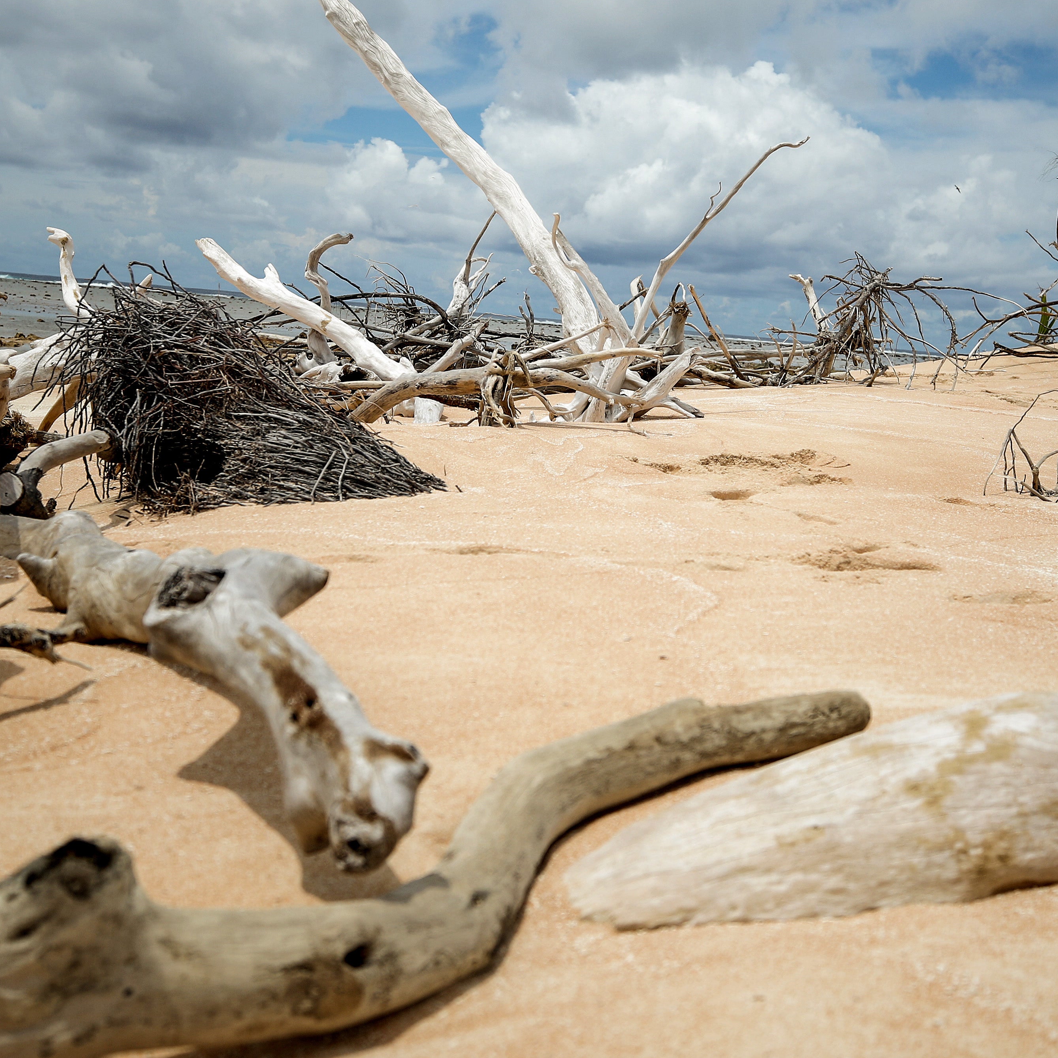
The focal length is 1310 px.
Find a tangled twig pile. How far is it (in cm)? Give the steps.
Pixel: (213, 409)
Endpoints: (62, 336), (442, 487)
Apparent size = sqrt((442 - 62)**2 + (487 - 336)**2) = 409 px
True size ~ 123.0 cm
Distance from the camera = focal length * true size / apparent size = 1310 * 123.0 / 409 = 394.0 cm
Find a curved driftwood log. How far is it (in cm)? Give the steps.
Pixel: (241, 659)
Endpoints: (2, 519), (413, 816)
Apparent size = sqrt((413 - 2)**2 + (816 - 519)**2) = 507 px
True size ~ 70.4 cm
Distance from the camera = focal length * true size / apparent size = 1310 * 70.4 / 507 = 181.9 cm
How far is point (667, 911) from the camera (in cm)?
163.3
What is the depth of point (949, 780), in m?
1.703
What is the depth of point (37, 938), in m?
1.249
